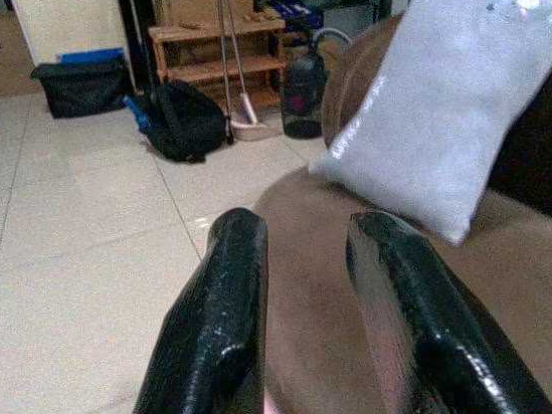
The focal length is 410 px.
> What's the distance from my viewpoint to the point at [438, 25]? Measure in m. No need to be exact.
0.58 m from the camera.
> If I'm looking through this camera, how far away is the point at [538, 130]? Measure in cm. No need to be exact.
63 cm or so.
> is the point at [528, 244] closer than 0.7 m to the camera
yep
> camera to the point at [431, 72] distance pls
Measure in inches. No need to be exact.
About 22 in.
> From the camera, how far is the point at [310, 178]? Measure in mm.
Approximately 755 mm.
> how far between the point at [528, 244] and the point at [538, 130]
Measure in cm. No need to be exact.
20 cm or so.
